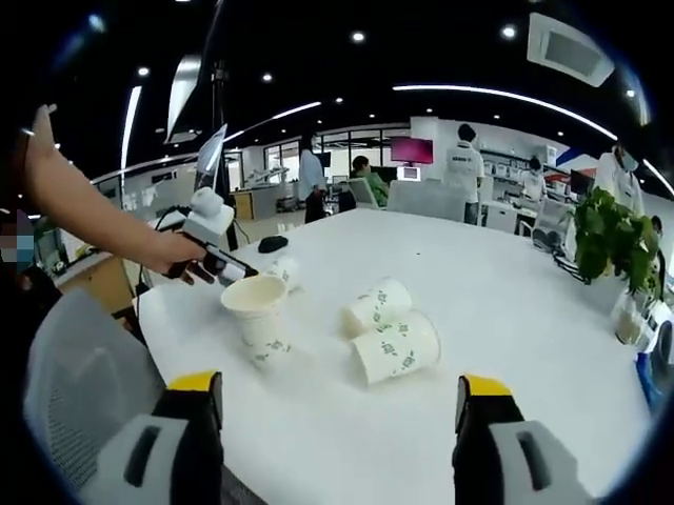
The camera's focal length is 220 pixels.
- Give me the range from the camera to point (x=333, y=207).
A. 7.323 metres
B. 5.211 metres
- B. 5.211 metres
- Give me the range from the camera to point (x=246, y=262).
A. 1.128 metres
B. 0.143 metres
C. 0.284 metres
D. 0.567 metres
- D. 0.567 metres
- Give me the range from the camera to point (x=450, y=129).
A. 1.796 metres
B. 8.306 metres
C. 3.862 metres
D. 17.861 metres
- C. 3.862 metres
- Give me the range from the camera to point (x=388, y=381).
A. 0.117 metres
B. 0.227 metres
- B. 0.227 metres
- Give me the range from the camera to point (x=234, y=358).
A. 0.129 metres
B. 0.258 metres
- B. 0.258 metres
